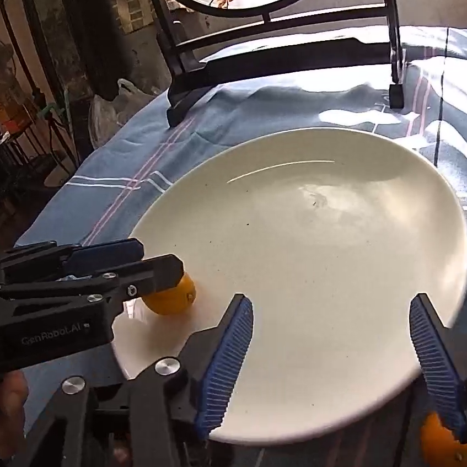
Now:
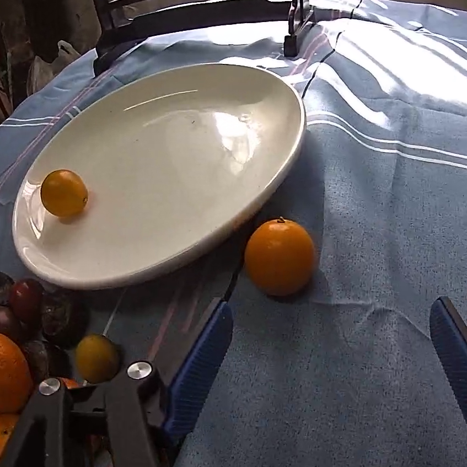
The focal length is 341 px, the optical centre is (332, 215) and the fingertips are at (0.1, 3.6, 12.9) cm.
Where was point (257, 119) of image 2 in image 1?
[393, 202]
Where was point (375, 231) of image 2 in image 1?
out of view
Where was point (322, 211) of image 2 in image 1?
out of view
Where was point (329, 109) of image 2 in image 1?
out of view
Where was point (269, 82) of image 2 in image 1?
[401, 158]
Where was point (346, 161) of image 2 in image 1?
out of view
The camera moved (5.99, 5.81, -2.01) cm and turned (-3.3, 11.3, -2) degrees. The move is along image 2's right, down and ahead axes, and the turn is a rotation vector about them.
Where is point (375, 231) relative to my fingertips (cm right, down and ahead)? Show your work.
In image 1: out of view, so can't triangulate
Estimated depth: about 19.0 cm
Right of the camera = (x - centre x) * depth / focal length = (375 - 332) * 19.0 / 341 = 2.4 cm
Down from the camera = (y - centre y) * depth / focal length = (231 - 215) * 19.0 / 341 = 0.9 cm
From the fingertips = (right, down, depth) - fingertips = (2.4, 0.9, 19.0) - (0.1, 3.6, 12.9) = (2.3, -2.7, 6.1) cm
Is that point where the fingertips would close? no
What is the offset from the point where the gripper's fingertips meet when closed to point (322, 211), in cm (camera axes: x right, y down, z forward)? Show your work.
In image 1: out of view, so can't triangulate
Estimated depth: about 20.6 cm
Right of the camera = (x - centre x) * depth / focal length = (322 - 332) * 20.6 / 341 = -0.6 cm
Down from the camera = (y - centre y) * depth / focal length = (211 - 215) * 20.6 / 341 = -0.2 cm
From the fingertips = (right, down, depth) - fingertips = (-0.6, -0.2, 20.6) - (0.1, 3.6, 12.9) = (-0.7, -3.8, 7.7) cm
Is that point where the fingertips would close? no
